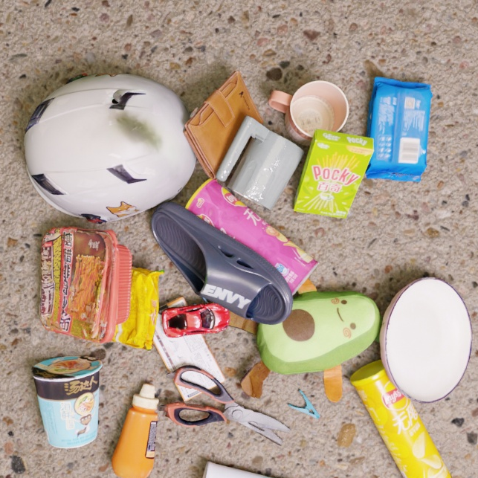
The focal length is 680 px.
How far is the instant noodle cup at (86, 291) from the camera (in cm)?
103.0
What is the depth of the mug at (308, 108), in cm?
102.9
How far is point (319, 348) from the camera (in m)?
1.008
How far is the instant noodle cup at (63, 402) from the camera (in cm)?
106.1
